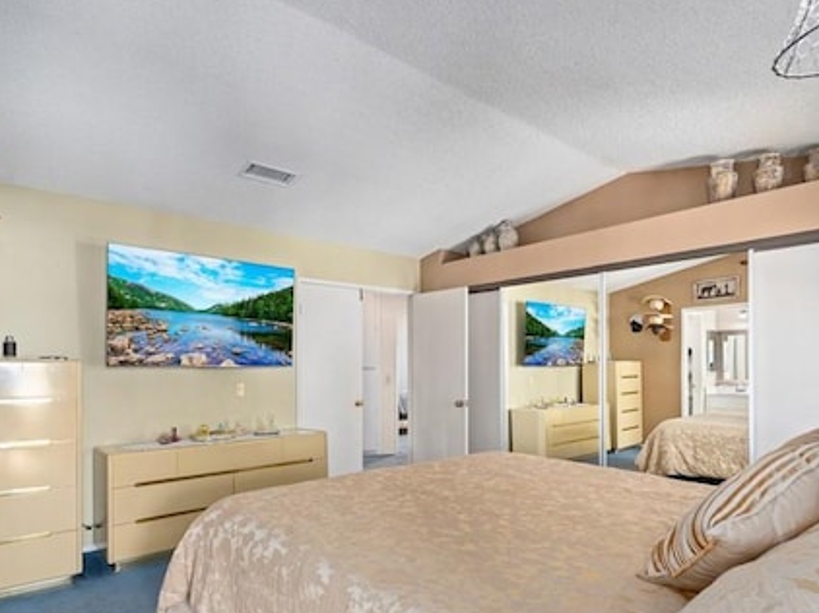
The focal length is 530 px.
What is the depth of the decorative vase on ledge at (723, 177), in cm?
356.2
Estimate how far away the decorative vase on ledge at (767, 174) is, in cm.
337.9
